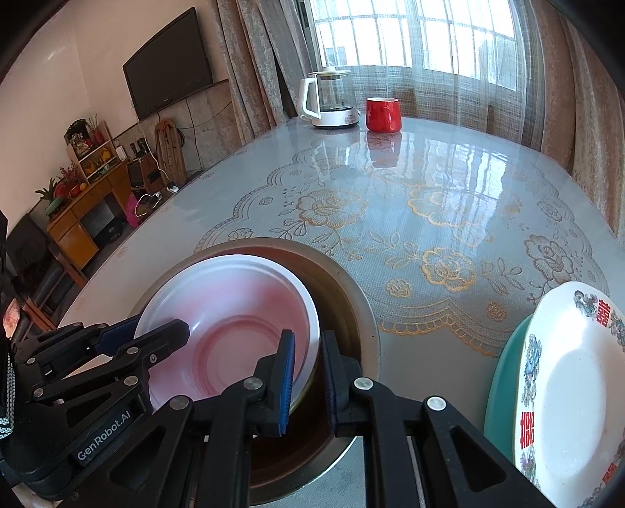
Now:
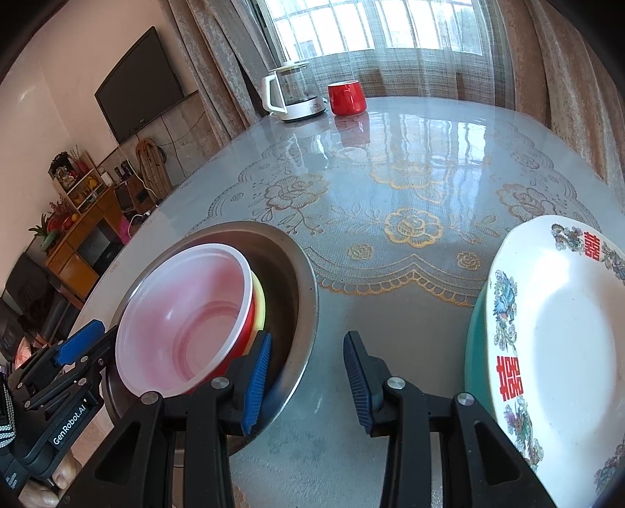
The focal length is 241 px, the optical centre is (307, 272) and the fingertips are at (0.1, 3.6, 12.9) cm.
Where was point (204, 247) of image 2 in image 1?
[245, 259]
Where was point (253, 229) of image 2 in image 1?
[299, 250]
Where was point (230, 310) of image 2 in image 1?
[262, 328]
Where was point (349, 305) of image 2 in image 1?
[386, 344]
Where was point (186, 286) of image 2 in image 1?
[217, 293]
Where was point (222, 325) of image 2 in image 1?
[249, 341]
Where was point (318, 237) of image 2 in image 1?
[356, 264]
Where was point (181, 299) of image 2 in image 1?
[209, 306]
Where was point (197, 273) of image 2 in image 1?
[232, 283]
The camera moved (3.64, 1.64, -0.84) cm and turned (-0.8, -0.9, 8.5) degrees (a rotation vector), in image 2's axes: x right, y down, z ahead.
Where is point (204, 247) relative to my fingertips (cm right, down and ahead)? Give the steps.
Match in image 1: (245, 259)
Lens distortion: too large to triangulate
Depth by eye ≈ 15.7 cm
Right of the camera ≈ -7.2 cm
Down from the camera ≈ -1.8 cm
Offset = (right, down, depth) - fingertips = (-7.2, -1.8, 15.7) - (0.1, 3.6, 12.9) = (-7.3, -5.4, 2.8) cm
Would the fingertips close on that exact spot? no
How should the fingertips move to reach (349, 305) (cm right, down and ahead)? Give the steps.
Match in image 1: (386, 344)
Lens distortion: too large to triangulate
Depth by eye ≈ 17.1 cm
Right of the camera = (x - centre x) · depth / focal length = (349 - 307) · 17.1 / 241 = 3.0 cm
Down from the camera = (y - centre y) · depth / focal length = (305 - 272) · 17.1 / 241 = 2.3 cm
Offset = (right, down, depth) - fingertips = (3.0, 2.3, 17.1) - (0.1, 3.6, 12.9) = (2.9, -1.3, 4.2) cm
Would the fingertips close on that exact spot? no
